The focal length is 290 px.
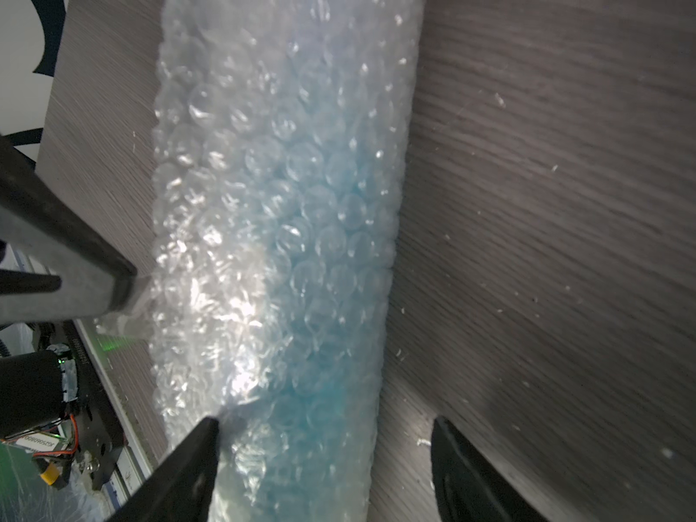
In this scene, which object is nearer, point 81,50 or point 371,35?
point 371,35

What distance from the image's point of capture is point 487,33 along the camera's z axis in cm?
11.1

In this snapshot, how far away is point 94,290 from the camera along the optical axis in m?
0.086

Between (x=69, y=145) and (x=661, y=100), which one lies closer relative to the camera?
(x=661, y=100)

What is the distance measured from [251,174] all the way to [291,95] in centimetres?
2.1

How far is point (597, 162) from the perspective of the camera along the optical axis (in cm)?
9.7

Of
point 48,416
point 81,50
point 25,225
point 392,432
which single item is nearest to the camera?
point 25,225

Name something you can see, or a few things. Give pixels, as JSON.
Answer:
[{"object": "wrapped wine bottle", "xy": [323, 216]}]

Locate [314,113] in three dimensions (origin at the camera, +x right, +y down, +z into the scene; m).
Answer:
(-0.009, -0.034, 0.073)

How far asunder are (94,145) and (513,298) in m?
0.374

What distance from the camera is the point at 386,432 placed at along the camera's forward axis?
12.9 centimetres

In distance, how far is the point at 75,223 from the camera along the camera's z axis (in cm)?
8.8

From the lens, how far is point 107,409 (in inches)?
9.50

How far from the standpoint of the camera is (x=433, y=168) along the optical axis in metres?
0.120

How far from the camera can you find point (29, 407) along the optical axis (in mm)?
233

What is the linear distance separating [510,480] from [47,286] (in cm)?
16.8

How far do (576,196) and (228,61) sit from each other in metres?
0.111

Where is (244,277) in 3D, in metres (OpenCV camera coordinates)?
(-0.028, 0.004, 0.076)
